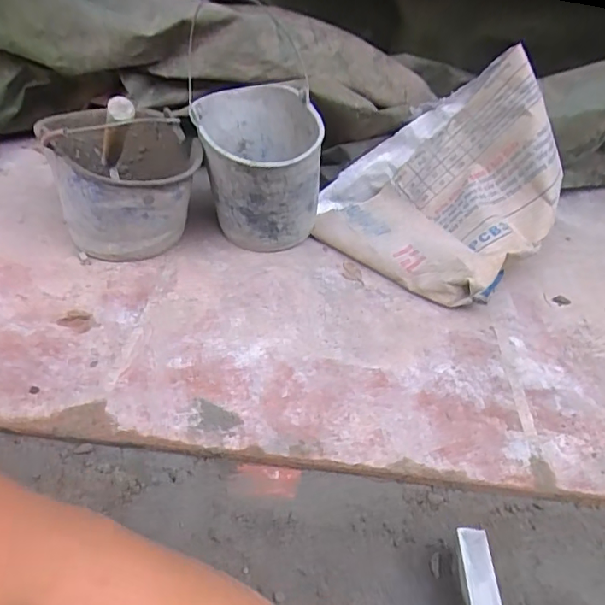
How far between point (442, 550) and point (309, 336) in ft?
1.054

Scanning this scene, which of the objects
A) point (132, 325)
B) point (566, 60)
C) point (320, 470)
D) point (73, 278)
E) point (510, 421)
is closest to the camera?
point (320, 470)

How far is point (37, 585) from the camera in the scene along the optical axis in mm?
188

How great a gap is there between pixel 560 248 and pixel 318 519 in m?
0.730

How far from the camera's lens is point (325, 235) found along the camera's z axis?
3.128ft

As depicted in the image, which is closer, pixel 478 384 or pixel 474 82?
pixel 478 384

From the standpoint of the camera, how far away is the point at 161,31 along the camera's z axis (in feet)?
3.552

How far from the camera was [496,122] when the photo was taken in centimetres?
93.8

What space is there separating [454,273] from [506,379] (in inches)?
6.93

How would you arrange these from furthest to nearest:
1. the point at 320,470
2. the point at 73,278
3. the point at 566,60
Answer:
the point at 566,60 → the point at 73,278 → the point at 320,470

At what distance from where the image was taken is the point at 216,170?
2.641 ft

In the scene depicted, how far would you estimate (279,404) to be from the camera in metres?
0.640

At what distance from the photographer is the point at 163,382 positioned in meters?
0.657

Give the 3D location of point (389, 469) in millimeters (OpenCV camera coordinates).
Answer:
(95, 184, 582)

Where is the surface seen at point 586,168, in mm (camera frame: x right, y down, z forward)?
(638, -300, 1187)

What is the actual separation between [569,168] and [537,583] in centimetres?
89.1

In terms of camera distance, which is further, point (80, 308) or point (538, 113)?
point (538, 113)

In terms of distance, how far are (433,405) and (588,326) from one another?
12.99 inches

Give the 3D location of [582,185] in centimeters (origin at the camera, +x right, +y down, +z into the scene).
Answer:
(63.7, -26.7, 120.2)

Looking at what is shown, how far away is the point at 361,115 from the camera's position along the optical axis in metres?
0.965

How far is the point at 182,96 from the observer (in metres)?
1.103

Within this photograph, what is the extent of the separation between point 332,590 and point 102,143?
76.5 cm

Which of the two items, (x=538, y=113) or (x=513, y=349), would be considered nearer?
(x=513, y=349)
